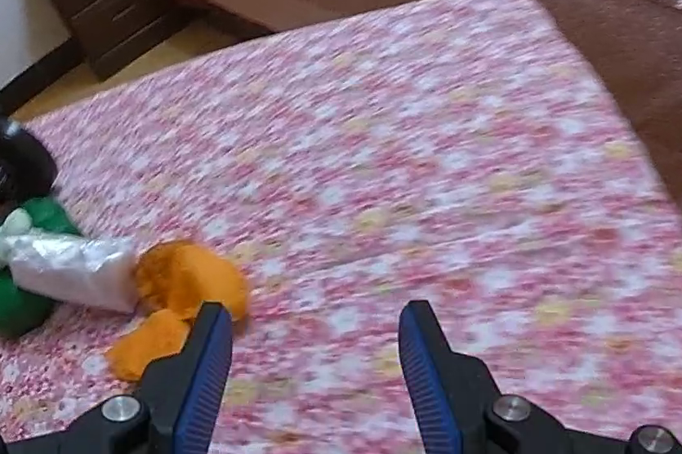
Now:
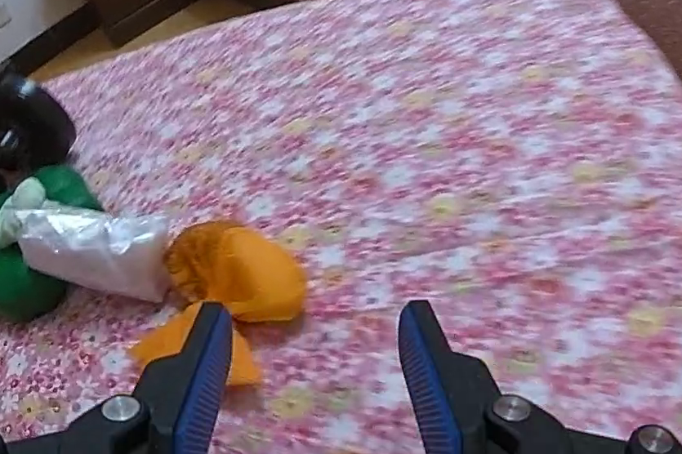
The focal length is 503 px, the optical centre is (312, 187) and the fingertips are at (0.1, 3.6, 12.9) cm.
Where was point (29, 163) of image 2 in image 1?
[16, 196]
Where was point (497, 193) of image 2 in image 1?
[418, 206]
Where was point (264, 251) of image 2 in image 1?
[213, 265]
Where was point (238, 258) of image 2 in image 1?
[190, 271]
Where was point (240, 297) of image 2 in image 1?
[193, 303]
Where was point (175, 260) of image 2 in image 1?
[141, 275]
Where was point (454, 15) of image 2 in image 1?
[394, 44]
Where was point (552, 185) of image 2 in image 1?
[469, 196]
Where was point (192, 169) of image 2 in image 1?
[159, 197]
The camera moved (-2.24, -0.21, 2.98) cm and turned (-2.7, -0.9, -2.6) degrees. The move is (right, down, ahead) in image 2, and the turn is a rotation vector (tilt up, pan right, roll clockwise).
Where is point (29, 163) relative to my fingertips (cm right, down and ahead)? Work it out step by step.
Match in image 1: (16, 196)
Lens distortion: too large to triangulate
Estimated depth ≈ 27.2 cm
Right of the camera ≈ -17.3 cm
Down from the camera ≈ -1.5 cm
Offset = (right, down, depth) - fingertips = (-17.3, -1.5, 27.2) - (0.1, 3.6, 12.9) = (-17.4, -5.1, 14.3) cm
Between the fingers? no
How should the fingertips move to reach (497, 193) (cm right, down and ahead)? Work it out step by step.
Match in image 1: (418, 206)
Lens distortion: too large to triangulate
Estimated depth ≈ 18.8 cm
Right of the camera ≈ 7.2 cm
Down from the camera ≈ 0.3 cm
Offset = (right, down, depth) - fingertips = (7.2, 0.3, 18.8) - (0.1, 3.6, 12.9) = (7.1, -3.3, 5.9) cm
Between the fingers? no
